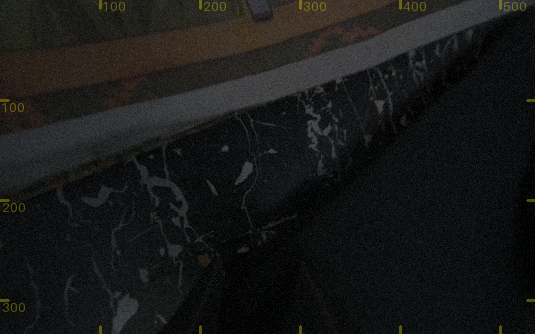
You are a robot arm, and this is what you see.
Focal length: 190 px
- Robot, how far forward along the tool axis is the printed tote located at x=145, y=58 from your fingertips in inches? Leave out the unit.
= 1.4
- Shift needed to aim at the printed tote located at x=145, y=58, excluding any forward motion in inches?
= 2.1 left / 3.5 up
